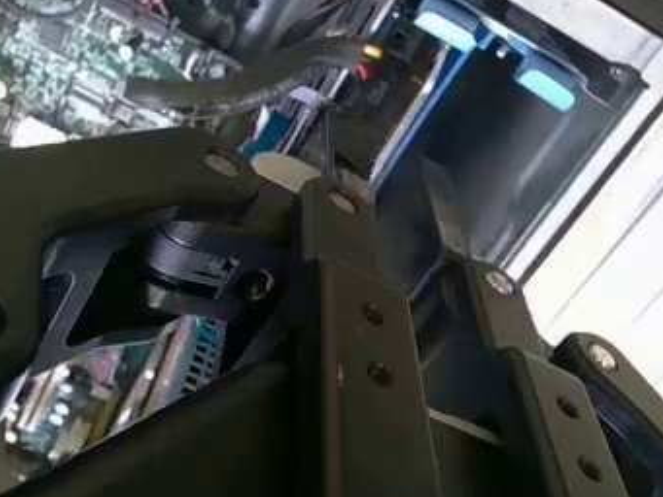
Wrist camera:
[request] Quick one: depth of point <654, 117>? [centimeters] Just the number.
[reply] 19.5
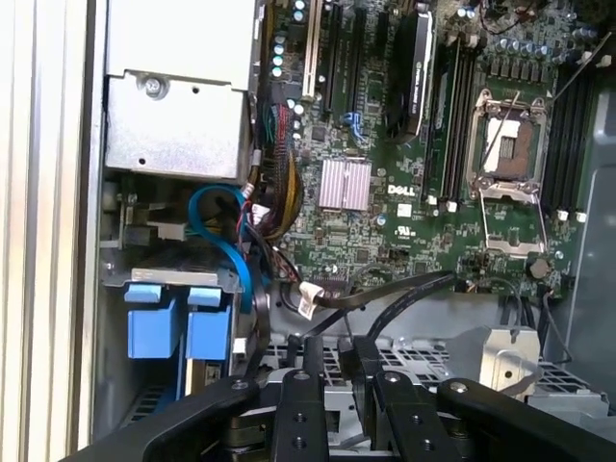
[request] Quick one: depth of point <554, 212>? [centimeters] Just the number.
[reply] 35.9
